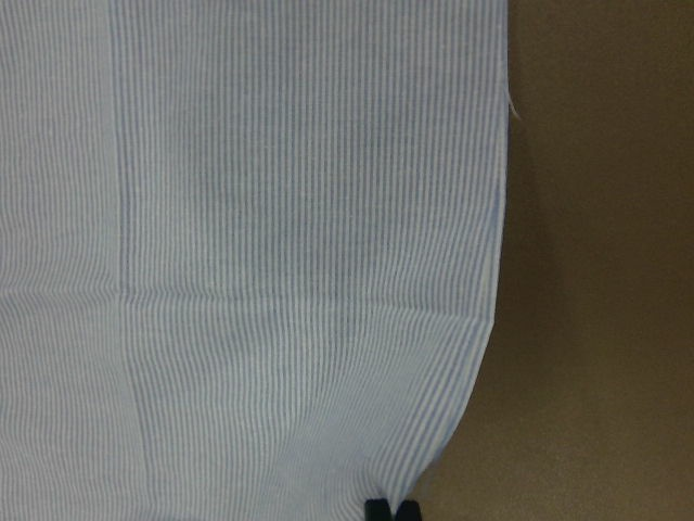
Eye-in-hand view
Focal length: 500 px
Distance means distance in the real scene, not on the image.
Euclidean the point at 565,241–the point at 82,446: 0.229 metres
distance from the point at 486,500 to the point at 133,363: 0.161 metres
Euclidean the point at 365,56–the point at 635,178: 0.107 metres
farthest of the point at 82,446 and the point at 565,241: the point at 82,446
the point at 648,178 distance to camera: 0.179 metres
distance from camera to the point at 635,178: 0.180 metres
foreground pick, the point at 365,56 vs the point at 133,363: the point at 365,56
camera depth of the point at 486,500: 0.207 metres
